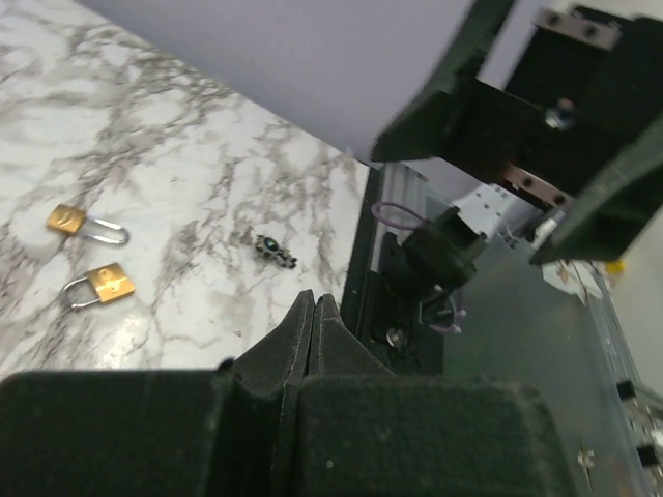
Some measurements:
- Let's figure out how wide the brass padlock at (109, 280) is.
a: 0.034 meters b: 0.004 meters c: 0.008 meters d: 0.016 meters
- a
